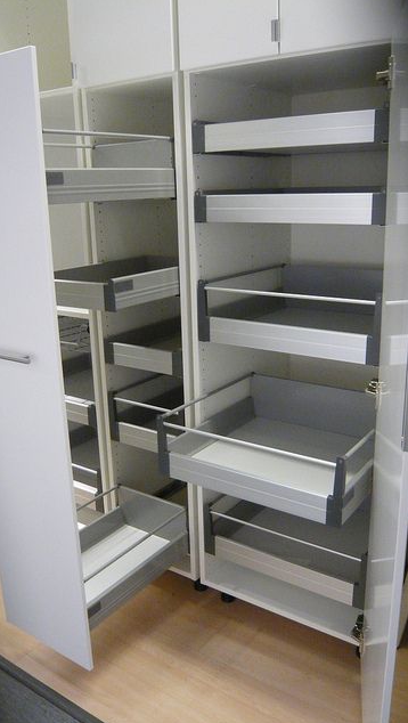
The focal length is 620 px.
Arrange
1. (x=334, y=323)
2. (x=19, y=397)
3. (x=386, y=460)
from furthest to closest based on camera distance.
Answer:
(x=334, y=323), (x=19, y=397), (x=386, y=460)

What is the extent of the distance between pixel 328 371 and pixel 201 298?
2.25 feet

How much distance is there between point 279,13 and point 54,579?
1656mm

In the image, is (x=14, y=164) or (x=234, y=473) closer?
(x=14, y=164)

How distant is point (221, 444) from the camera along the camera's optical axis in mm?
2109

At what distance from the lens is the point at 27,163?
145cm

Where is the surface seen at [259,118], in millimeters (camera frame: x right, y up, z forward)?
(191, 841, 2156)

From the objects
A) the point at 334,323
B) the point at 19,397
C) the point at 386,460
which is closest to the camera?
the point at 386,460

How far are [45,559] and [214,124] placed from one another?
1347mm

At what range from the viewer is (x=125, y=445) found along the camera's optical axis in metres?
2.40

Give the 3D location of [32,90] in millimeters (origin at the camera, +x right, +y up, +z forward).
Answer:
(-381, 602, 1387)

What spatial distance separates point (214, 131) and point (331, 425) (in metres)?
1.06

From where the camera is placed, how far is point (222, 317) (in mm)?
2043

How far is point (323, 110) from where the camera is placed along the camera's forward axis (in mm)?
2183

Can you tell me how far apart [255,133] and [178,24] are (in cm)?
40

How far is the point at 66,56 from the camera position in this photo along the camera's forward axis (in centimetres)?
250

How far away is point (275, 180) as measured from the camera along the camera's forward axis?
2283mm

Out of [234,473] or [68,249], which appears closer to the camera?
[234,473]

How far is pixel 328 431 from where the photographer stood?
2.20 meters

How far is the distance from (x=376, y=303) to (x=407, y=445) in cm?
57

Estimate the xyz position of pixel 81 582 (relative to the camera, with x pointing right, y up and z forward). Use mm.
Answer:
(-336, -605, 1710)

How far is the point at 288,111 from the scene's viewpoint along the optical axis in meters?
2.25
